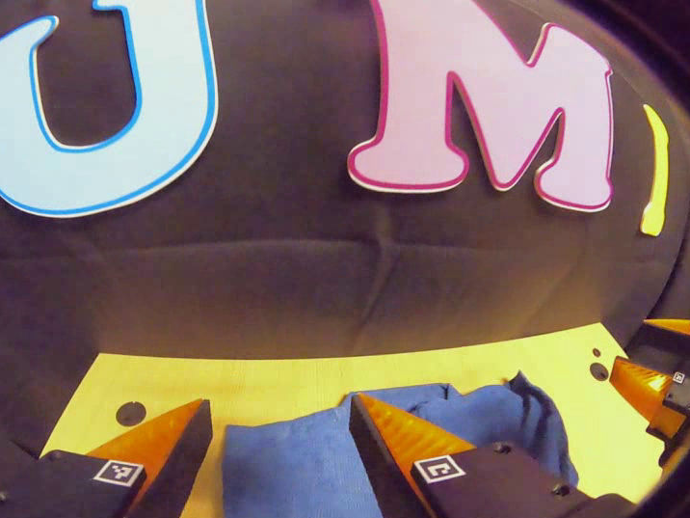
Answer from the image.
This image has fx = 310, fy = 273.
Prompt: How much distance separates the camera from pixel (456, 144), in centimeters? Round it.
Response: Pixel (456, 144) sits about 26 centimeters away.

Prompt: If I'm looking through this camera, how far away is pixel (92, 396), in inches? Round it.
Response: Roughly 14 inches from the viewpoint.

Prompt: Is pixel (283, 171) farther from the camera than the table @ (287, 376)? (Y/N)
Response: N

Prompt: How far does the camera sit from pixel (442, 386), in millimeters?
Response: About 429 millimeters.

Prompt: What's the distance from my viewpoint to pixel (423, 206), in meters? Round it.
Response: Looks like 0.31 meters.

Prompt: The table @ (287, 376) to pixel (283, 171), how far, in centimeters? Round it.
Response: 35 centimeters or so.

